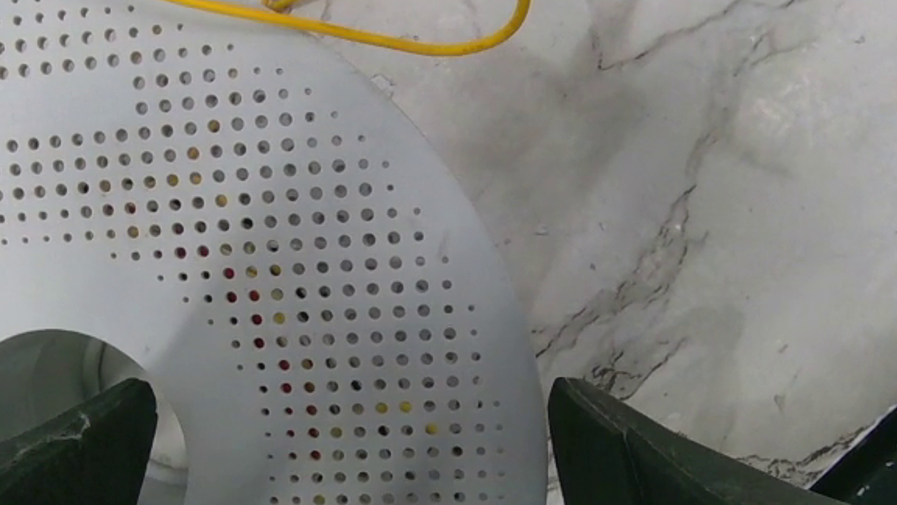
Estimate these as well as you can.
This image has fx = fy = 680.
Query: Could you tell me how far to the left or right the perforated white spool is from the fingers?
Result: left 6.1 centimetres
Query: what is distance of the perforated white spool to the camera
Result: 13.0 centimetres
